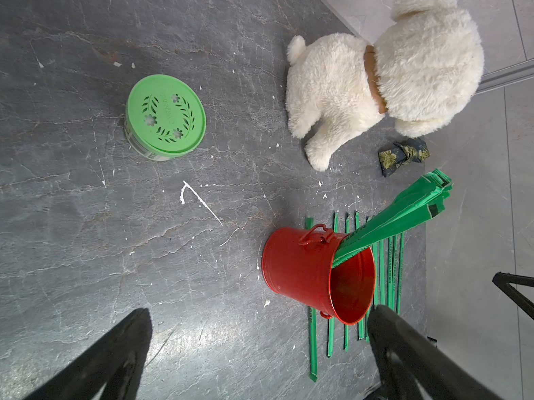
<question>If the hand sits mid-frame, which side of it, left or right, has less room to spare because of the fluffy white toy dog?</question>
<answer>right</answer>
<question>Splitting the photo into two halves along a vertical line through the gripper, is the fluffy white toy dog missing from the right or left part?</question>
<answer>left</answer>
